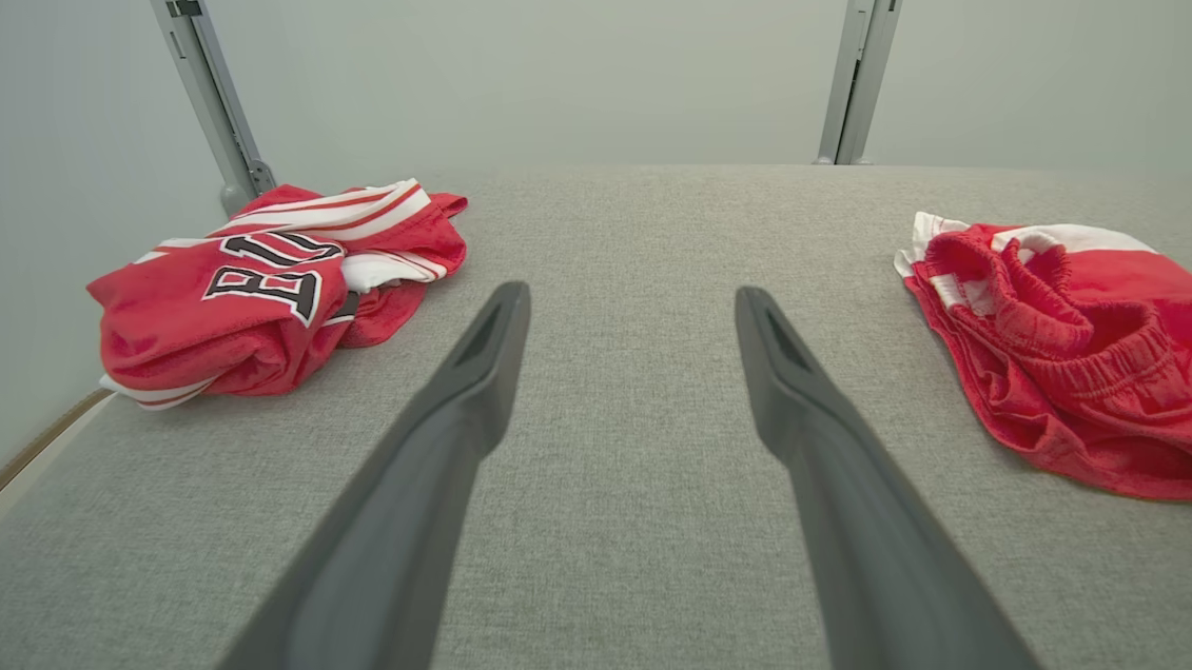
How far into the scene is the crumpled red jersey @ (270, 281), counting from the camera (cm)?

24 cm

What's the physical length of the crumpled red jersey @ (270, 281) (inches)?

10 in

